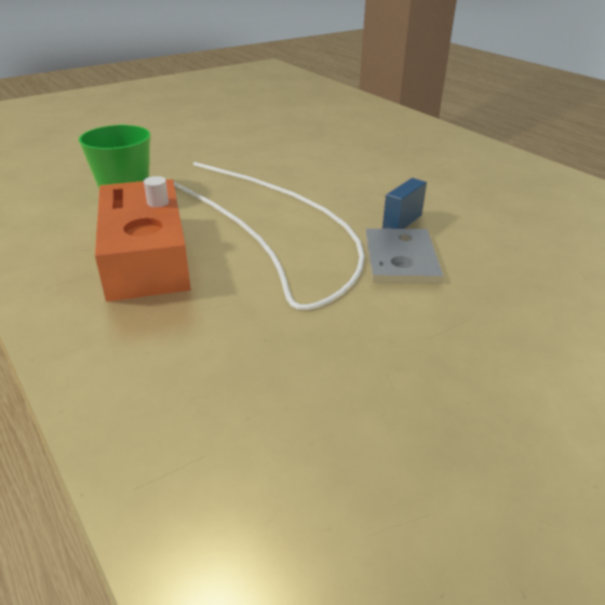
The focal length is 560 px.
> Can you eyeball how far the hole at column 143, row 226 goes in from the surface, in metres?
0.008m
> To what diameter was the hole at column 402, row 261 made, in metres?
0.024m
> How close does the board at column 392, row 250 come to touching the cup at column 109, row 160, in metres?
0.283m
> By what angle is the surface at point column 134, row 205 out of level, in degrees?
0 deg
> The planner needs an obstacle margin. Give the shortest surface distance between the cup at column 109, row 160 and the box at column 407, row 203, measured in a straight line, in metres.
0.293m
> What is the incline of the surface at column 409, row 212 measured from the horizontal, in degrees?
90 deg
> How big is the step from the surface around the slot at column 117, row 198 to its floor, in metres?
0.013m
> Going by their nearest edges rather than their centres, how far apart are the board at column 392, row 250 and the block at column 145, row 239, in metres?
0.181m
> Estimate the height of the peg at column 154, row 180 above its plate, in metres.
0.025m
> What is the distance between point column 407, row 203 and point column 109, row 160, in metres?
0.351m
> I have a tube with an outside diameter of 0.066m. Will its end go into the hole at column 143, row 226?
nope
